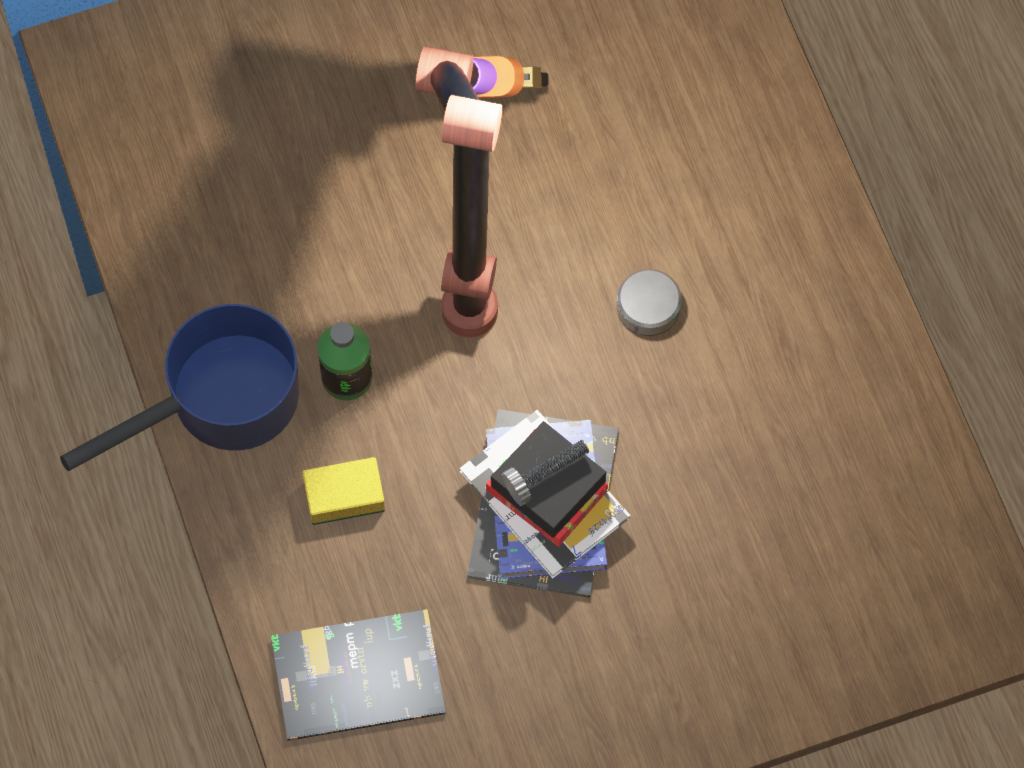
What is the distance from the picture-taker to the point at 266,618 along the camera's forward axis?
13.519 feet

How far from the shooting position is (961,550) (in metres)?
4.159

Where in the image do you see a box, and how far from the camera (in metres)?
(554, 489), 4.075 metres

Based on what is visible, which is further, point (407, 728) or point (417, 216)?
point (417, 216)

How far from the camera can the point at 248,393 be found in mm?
4235

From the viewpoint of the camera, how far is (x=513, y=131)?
4.388 metres

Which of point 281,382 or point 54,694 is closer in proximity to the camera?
point 281,382

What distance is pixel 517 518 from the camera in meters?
4.128

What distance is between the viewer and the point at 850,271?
4.310m

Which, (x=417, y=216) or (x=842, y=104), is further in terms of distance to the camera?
(x=842, y=104)

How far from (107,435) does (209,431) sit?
138 millimetres

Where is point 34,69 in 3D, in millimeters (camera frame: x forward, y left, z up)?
(4422, 654, 431)

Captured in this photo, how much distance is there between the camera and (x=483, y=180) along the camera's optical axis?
12.900 ft

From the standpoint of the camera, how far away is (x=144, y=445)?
516.6 cm

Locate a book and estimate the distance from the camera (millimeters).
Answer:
(357, 675), 4082 millimeters

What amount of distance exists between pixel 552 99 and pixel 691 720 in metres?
0.896

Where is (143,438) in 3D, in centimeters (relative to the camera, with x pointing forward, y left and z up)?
(517.1, 59.0, -8.7)

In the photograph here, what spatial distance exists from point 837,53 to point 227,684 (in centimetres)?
148.8

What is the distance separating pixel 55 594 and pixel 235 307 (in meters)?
1.044
